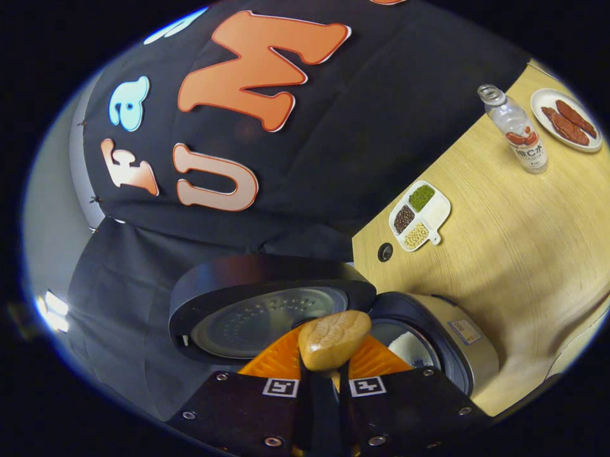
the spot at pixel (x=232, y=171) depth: 20.4 inches
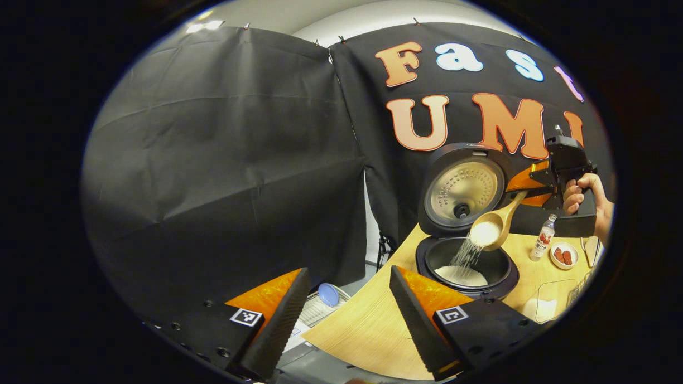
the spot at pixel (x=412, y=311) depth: 3.1 inches
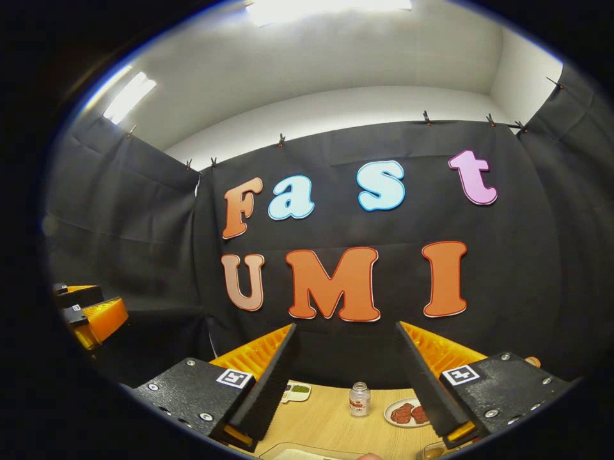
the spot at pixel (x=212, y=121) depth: 73.0 inches
